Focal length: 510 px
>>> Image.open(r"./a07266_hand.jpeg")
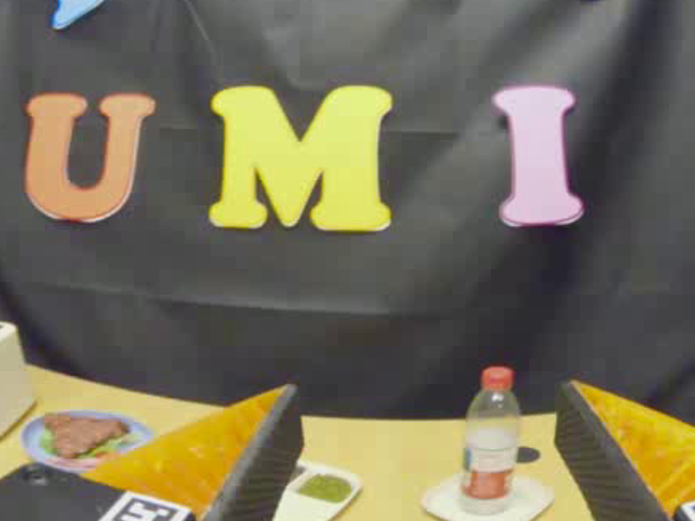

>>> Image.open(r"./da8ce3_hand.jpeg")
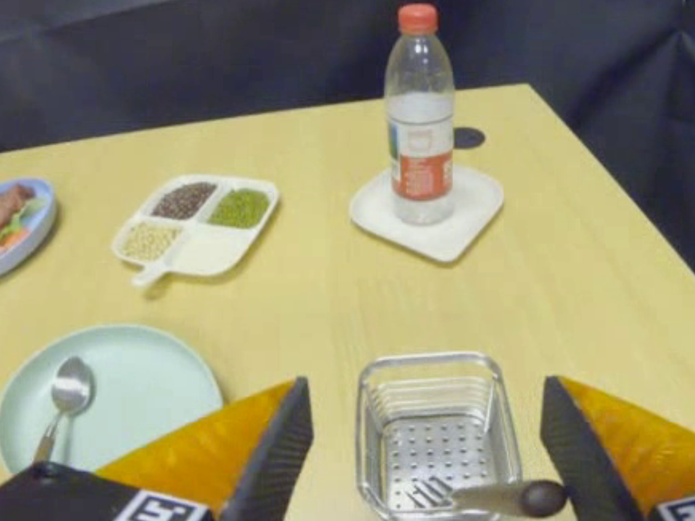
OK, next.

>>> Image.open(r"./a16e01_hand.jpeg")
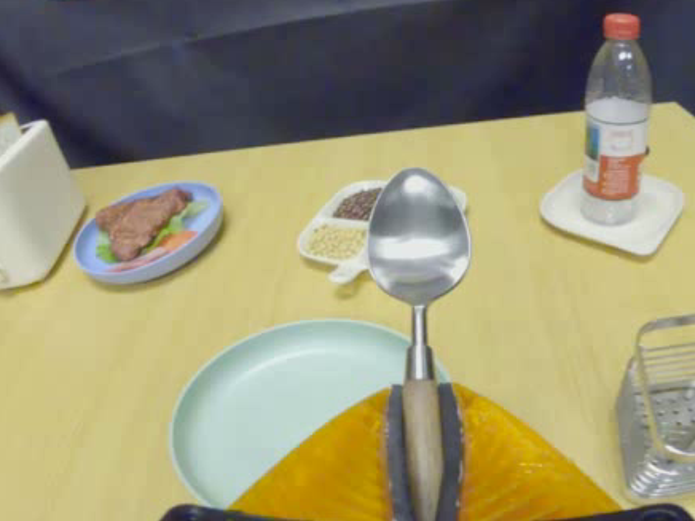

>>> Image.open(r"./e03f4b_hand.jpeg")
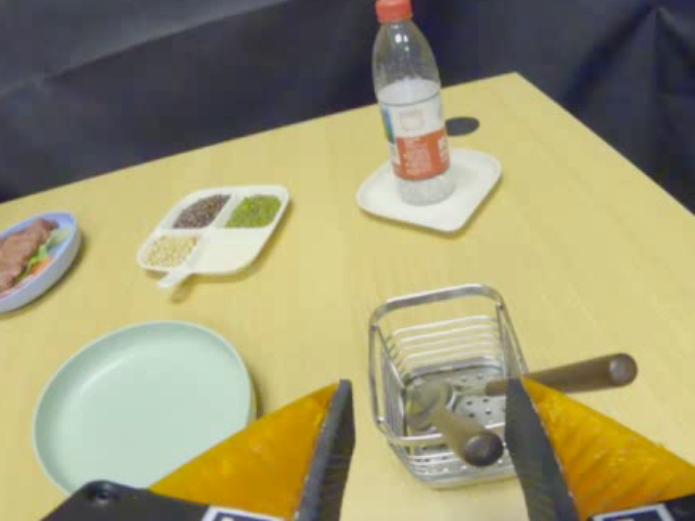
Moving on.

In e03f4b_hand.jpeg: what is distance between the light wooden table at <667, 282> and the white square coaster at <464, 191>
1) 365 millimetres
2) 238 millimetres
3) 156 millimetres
2) 238 millimetres
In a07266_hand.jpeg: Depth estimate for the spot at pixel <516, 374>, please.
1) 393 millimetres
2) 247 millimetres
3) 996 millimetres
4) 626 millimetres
3) 996 millimetres
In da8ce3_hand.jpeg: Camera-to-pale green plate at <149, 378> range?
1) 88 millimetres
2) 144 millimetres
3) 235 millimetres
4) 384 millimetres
4) 384 millimetres
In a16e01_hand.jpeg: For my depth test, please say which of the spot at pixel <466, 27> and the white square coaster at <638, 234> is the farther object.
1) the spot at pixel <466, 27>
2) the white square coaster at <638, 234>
1) the spot at pixel <466, 27>
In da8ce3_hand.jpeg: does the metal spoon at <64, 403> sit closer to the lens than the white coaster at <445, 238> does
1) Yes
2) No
1) Yes
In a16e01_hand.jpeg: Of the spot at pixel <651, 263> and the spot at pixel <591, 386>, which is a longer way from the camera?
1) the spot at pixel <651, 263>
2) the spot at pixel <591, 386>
1) the spot at pixel <651, 263>
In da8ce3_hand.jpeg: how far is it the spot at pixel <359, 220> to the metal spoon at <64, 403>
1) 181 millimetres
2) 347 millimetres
2) 347 millimetres
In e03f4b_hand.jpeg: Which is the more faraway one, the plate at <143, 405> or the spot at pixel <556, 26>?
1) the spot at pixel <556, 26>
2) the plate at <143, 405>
1) the spot at pixel <556, 26>
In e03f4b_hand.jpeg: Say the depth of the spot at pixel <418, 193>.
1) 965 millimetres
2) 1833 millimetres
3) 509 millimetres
3) 509 millimetres
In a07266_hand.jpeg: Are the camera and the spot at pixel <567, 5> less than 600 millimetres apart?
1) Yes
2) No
2) No
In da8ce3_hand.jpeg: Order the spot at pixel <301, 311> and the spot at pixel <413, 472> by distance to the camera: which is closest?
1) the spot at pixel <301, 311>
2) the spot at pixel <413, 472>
2) the spot at pixel <413, 472>
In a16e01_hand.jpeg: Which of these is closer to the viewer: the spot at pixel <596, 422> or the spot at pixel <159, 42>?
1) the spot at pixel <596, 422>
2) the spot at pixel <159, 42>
1) the spot at pixel <596, 422>
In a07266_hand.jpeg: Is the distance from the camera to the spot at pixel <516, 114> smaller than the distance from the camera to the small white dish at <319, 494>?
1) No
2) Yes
1) No
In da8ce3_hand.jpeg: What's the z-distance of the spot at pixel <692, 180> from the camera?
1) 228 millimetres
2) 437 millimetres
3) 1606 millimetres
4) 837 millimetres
4) 837 millimetres
